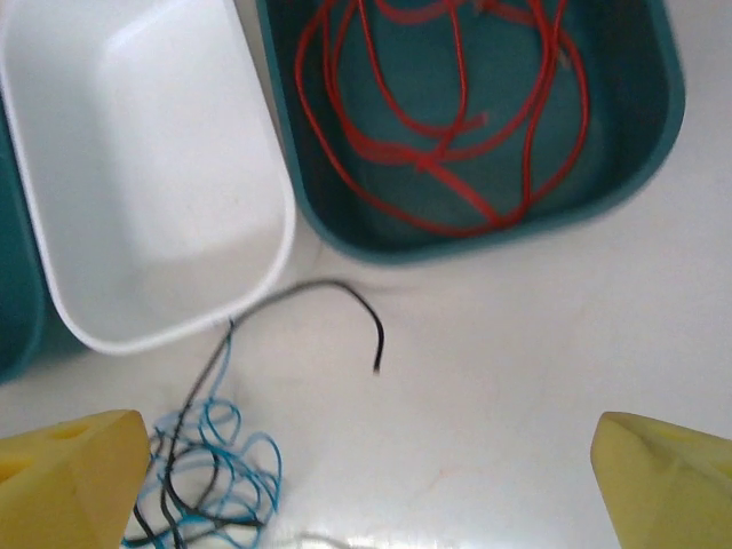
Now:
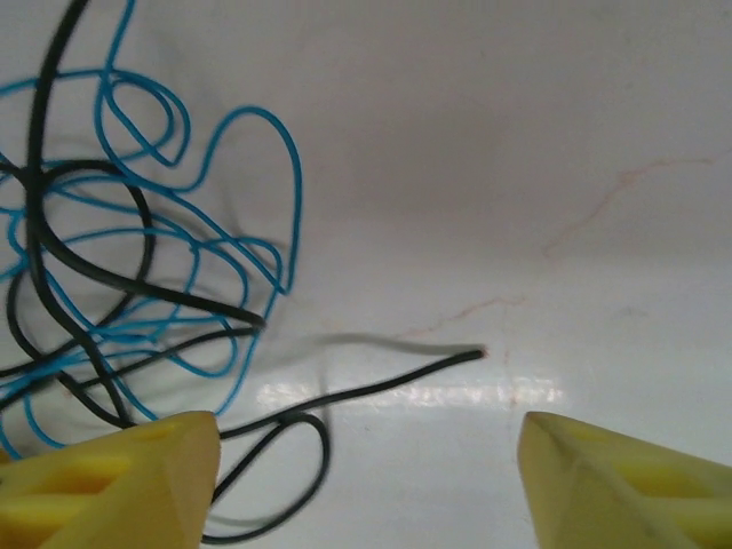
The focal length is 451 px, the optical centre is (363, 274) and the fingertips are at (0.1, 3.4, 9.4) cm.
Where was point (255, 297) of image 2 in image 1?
[263, 503]
